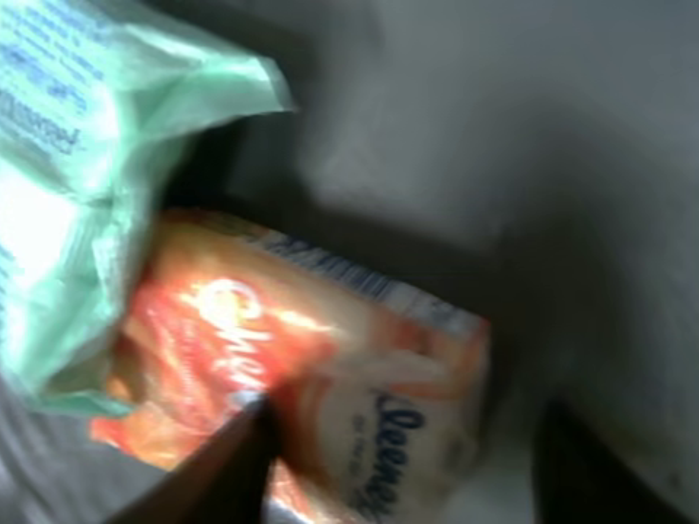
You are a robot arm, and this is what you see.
Which one is more in the foreground, the spot at pixel (x=107, y=147) or the spot at pixel (x=152, y=447)? Answer: the spot at pixel (x=107, y=147)
Distance from the spot at pixel (x=152, y=447) to the spot at pixel (x=549, y=315)? Answer: 8.5cm
Is the spot at pixel (x=248, y=121) less than 4cm out from the lens? Yes or no? Answer: no
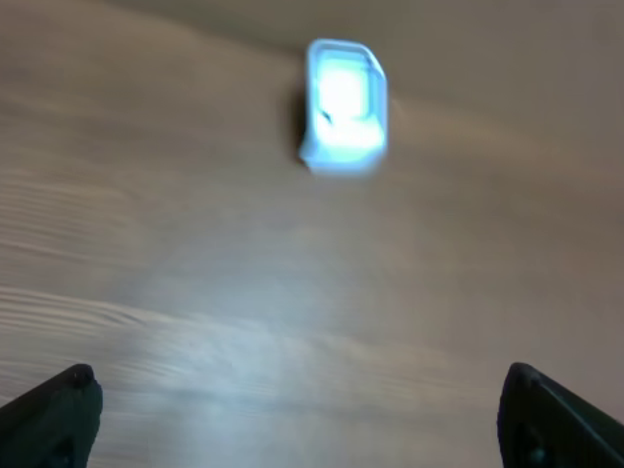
Which one is more in the foreground, the spot at pixel (x=190, y=191) or the spot at pixel (x=94, y=302)? Answer: the spot at pixel (x=94, y=302)
Distance from the spot at pixel (x=424, y=394) to the spot at pixel (x=448, y=223)? Answer: 22.3cm
Is the spot at pixel (x=424, y=394) less than 80cm out from the lens? Yes or no? Answer: yes
